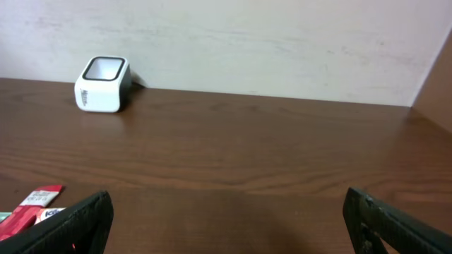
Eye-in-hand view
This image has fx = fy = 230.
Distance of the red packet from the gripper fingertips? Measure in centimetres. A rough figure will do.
approx. 28 centimeters
